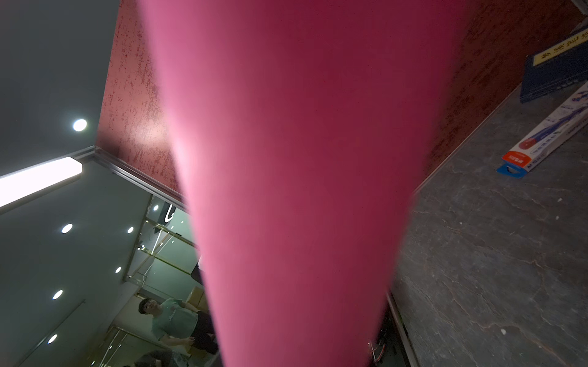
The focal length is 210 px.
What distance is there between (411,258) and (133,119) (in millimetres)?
885

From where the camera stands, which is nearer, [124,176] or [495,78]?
[495,78]

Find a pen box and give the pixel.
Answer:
(547,133)

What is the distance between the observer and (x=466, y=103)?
1.843 ft

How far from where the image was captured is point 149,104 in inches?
24.69

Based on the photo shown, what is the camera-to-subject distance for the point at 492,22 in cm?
48.9

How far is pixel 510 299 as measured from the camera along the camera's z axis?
0.318 m

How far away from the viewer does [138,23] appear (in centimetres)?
54.0

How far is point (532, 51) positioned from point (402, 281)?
616mm

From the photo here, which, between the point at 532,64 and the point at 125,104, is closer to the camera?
the point at 532,64

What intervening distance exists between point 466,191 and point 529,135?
13.9 centimetres

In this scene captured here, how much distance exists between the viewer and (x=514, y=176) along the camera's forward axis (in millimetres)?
397

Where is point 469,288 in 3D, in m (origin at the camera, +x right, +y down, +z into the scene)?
(0.324, 0.184, 0.371)

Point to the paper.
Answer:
(295, 159)

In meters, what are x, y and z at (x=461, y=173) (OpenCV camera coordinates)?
(0.416, -0.013, 0.501)

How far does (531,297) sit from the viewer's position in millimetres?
300

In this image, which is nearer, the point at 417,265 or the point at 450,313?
the point at 450,313

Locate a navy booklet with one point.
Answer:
[556,72]

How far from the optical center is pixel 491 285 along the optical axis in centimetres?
34.6

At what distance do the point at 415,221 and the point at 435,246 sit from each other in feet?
0.304
